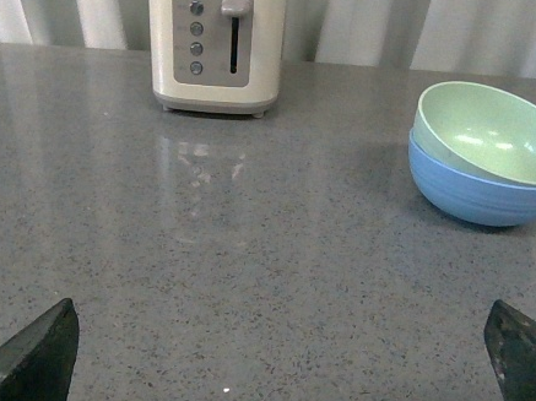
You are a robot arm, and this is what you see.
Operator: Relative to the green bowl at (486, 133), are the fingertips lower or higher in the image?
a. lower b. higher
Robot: a. lower
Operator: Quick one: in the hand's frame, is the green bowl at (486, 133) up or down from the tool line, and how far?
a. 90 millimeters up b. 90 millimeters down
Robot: b. 90 millimeters down
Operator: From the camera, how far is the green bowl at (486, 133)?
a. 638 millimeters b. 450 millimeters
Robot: b. 450 millimeters
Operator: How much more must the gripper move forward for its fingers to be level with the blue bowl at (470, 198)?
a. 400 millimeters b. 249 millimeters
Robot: b. 249 millimeters
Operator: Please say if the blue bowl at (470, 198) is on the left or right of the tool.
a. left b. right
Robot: b. right
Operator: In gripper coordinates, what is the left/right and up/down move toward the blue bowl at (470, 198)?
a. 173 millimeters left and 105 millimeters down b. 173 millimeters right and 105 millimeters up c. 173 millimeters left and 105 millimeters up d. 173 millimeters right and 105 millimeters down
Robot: d. 173 millimeters right and 105 millimeters down
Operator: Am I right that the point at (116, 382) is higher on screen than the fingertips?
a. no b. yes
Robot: a. no
